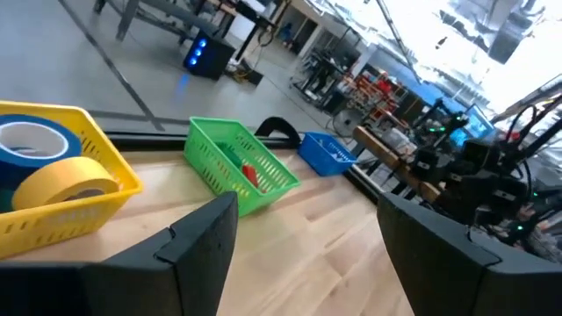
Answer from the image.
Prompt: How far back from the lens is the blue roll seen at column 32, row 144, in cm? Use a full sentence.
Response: Seen from the camera, the blue roll seen at column 32, row 144 lies at a depth of 21.9 cm.

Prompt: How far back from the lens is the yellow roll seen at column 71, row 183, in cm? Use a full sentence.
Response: Seen from the camera, the yellow roll seen at column 71, row 183 lies at a depth of 19.5 cm.

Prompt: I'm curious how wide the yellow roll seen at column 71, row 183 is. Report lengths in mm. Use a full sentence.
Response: The real-world width of the yellow roll seen at column 71, row 183 is close to 29 mm.

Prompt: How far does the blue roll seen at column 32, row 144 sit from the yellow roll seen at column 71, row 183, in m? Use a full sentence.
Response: Measured in 3D, the distance from the yellow roll seen at column 71, row 183 to the blue roll seen at column 32, row 144 is 0.062 m.

